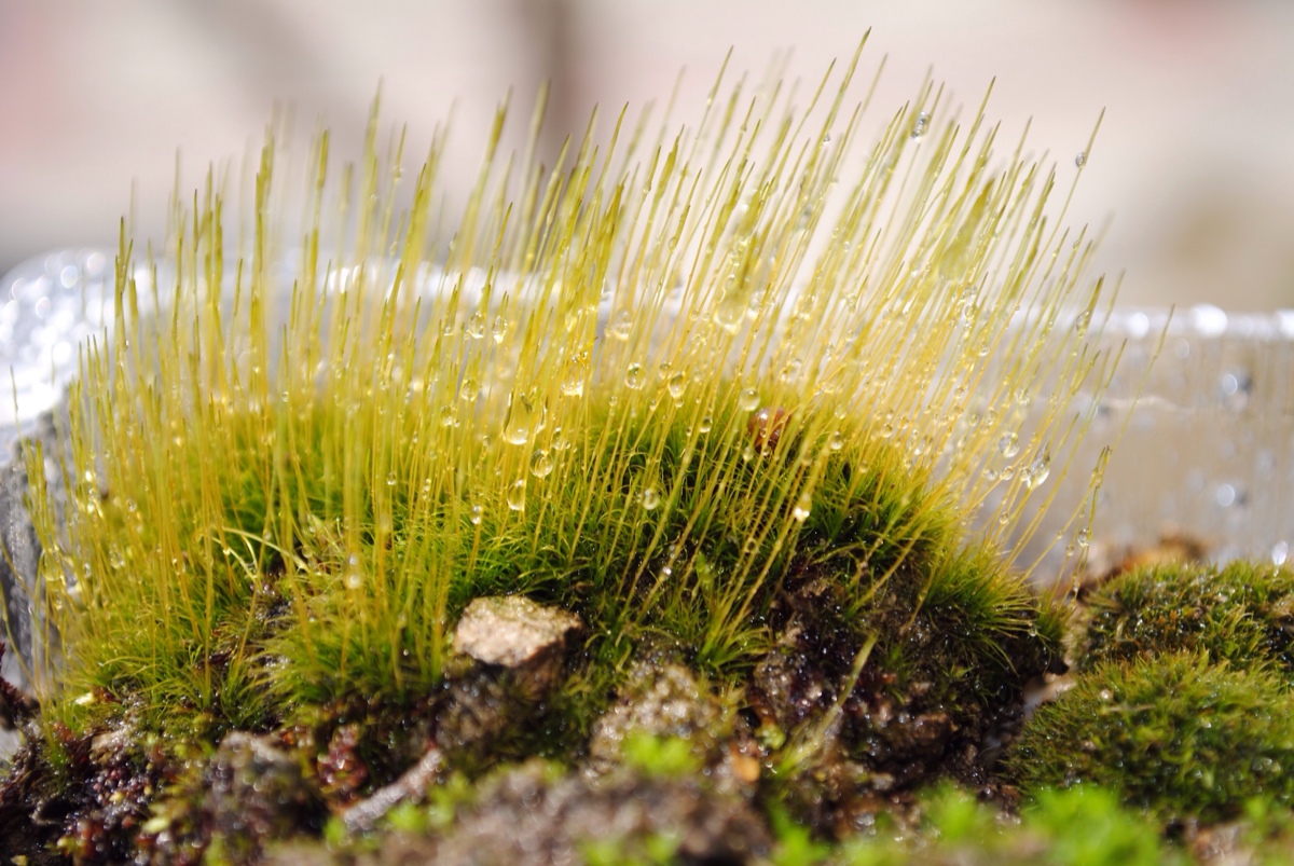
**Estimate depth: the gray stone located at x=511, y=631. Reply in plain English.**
Approximately 3.0 in.

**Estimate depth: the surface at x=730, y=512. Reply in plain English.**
Approximately 3.2 in.

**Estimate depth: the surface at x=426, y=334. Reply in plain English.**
Approximately 3.2 in.

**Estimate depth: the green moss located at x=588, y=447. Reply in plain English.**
Approximately 3.3 in.

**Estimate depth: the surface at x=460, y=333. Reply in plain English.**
Approximately 3.2 in.

